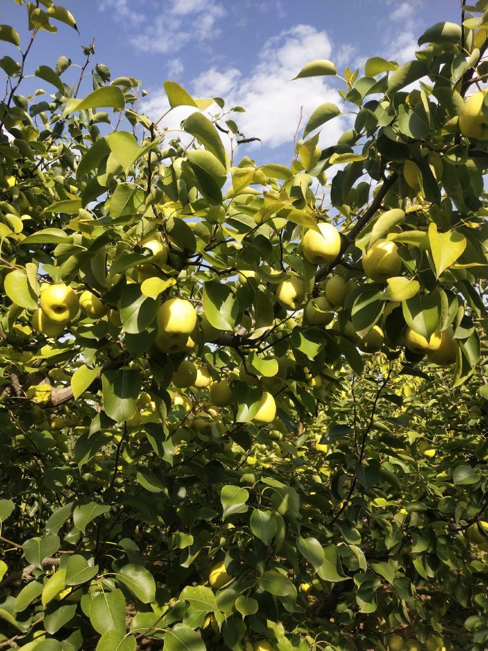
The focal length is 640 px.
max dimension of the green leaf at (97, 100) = 8.9 centimeters.
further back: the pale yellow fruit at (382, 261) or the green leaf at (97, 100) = The pale yellow fruit.
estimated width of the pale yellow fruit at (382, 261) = 6.9 centimeters.
